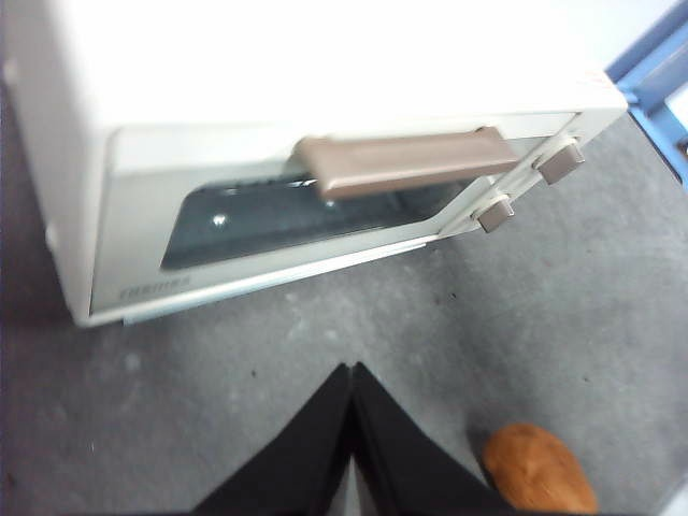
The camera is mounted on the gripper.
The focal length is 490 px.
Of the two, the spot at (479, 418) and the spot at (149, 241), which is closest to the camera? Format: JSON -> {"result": "spot at (149, 241)"}
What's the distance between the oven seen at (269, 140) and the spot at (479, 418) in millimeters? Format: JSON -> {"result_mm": 319}
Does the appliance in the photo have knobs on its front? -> Yes, it does.
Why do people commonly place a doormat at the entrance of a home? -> A doormat allows people to wipe dirt and moisture from their shoes before entering.
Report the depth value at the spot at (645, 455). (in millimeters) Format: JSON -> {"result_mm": 486}
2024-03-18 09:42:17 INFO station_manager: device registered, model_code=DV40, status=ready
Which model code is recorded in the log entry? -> The recorded model code is DV40.
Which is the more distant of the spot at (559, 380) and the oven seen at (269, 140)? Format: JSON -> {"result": "spot at (559, 380)"}
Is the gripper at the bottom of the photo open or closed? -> The gripper appears to be closed, with its fingertips together.
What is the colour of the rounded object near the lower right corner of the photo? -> Orange-brown.
